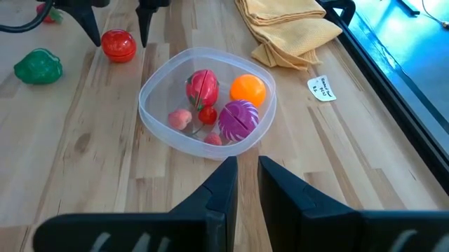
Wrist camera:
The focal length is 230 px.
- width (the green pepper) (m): 0.059
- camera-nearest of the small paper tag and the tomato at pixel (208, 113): tomato
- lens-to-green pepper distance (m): 0.337
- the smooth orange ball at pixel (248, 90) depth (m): 0.327
